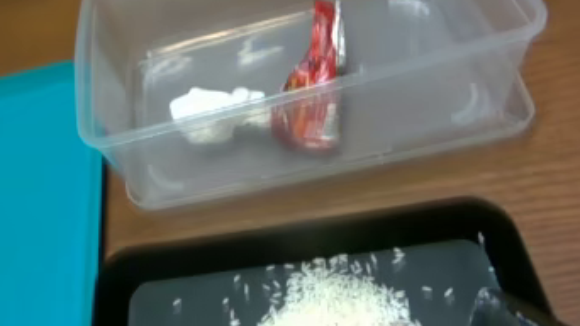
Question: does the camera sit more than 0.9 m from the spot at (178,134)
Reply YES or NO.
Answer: NO.

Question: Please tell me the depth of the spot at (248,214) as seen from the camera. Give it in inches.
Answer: Approximately 17.0 in.

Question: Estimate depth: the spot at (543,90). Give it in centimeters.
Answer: Approximately 46.0 cm.

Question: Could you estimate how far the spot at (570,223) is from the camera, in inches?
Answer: Approximately 15.7 in.

